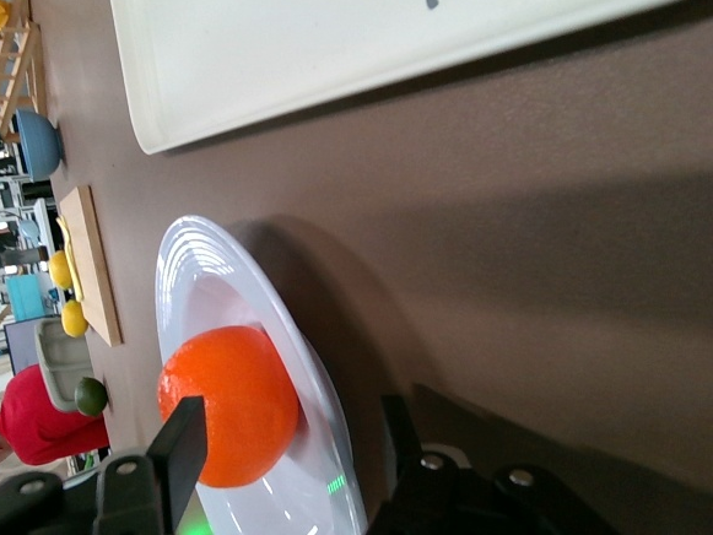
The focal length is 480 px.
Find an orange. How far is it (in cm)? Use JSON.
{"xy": [231, 366], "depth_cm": 20.9}
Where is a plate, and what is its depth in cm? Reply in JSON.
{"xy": [206, 277], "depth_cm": 24.6}
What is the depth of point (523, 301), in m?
0.12
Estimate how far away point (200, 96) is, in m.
0.27
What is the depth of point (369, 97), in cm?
15.7
